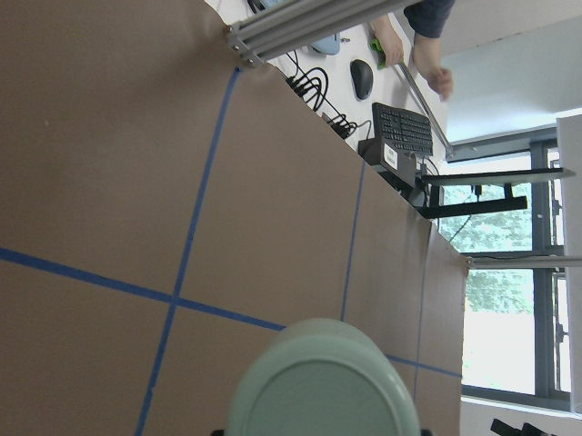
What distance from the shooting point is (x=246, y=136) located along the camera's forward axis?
632 mm

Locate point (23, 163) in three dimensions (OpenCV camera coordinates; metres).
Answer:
(-0.249, -0.053, 0.391)

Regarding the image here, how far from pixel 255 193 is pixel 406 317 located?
59.6 centimetres

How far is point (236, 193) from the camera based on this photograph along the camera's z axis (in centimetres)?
60.8

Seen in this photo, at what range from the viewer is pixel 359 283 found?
0.869m

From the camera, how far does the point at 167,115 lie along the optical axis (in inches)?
20.56

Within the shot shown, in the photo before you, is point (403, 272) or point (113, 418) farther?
point (403, 272)

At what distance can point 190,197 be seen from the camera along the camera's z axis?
541 mm

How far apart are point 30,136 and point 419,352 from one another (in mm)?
1001

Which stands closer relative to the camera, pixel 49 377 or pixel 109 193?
pixel 49 377

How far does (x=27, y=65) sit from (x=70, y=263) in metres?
0.194

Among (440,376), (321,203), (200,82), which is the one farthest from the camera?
(440,376)

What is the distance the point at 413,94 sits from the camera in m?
1.463

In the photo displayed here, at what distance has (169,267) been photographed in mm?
509

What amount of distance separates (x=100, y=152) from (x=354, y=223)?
54.1 centimetres

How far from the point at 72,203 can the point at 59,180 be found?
2.5 cm

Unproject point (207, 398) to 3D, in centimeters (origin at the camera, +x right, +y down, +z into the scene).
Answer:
(-10.7, 22.9, 54.1)

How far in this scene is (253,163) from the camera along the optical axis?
63.9 centimetres

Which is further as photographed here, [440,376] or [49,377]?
[440,376]

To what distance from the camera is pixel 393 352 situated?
97.4 cm

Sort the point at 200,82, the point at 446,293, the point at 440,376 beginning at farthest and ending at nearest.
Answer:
the point at 446,293
the point at 440,376
the point at 200,82

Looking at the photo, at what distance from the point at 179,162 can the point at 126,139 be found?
0.074 m

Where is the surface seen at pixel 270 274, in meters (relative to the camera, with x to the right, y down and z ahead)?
(-0.032, 0.085, 0.653)
